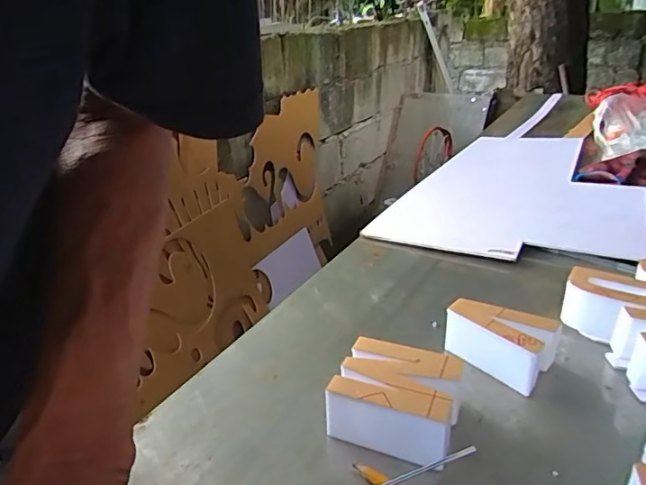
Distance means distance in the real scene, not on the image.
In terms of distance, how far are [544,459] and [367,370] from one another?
0.427 feet

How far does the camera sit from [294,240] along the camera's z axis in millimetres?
1840

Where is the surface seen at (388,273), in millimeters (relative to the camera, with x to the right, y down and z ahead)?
(77, 37, 603)

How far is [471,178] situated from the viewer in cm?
127.9

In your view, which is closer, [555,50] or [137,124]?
[137,124]

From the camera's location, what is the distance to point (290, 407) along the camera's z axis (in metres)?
0.40

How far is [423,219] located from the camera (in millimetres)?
1420

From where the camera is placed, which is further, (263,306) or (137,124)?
(263,306)

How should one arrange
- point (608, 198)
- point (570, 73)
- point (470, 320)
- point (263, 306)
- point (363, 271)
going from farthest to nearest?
point (570, 73) > point (263, 306) > point (608, 198) > point (363, 271) > point (470, 320)

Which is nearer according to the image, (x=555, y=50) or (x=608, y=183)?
(x=608, y=183)

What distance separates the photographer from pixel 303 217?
1917 mm

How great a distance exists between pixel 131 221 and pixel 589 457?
0.34m

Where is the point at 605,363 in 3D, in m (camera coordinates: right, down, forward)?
(0.245, 0.105, 0.452)

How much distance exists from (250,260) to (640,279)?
3.990 feet

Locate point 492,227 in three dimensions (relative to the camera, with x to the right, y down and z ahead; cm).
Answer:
(37.2, -3.3, 113.6)

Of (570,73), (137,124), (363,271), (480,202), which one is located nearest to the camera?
(137,124)

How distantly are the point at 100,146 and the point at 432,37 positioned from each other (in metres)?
2.73

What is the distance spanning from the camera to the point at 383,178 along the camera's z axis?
2682mm

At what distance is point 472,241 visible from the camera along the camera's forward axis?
1204 millimetres

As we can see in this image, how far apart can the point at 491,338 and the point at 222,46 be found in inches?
12.03

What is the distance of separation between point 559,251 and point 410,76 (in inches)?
88.34

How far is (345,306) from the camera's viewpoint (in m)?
0.52

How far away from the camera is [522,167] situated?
1089 mm
